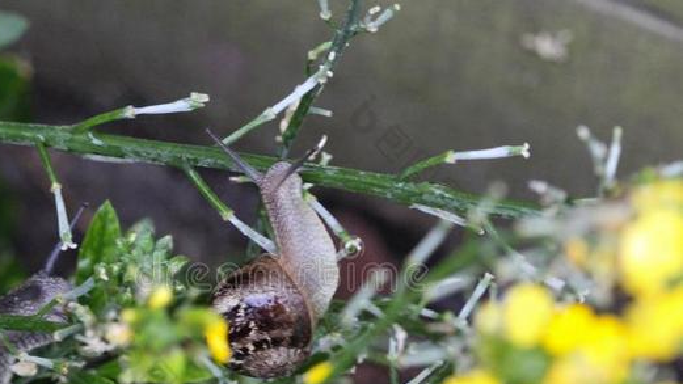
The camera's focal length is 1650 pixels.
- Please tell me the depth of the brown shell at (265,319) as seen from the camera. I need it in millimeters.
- Roughly 392 millimeters
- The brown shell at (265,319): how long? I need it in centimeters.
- Roughly 2.8 centimeters
